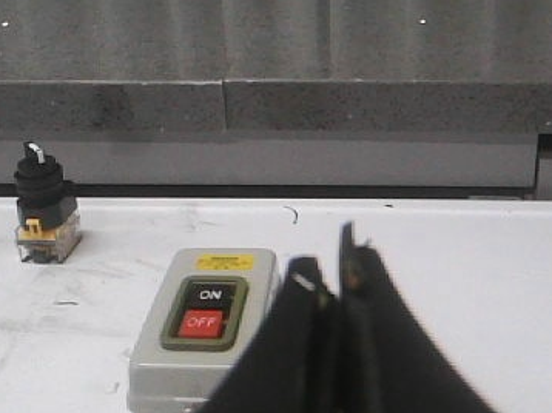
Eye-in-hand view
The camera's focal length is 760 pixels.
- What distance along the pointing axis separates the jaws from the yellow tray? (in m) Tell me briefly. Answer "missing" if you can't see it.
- missing
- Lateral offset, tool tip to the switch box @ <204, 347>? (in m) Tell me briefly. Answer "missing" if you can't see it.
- Maybe 0.056 m to the left.
